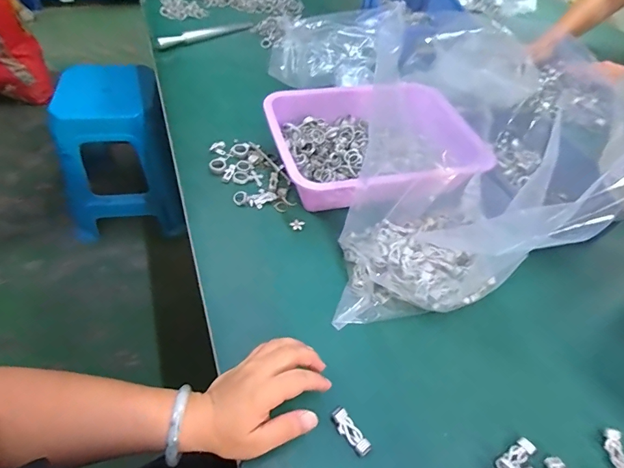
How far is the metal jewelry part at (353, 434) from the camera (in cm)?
37.8
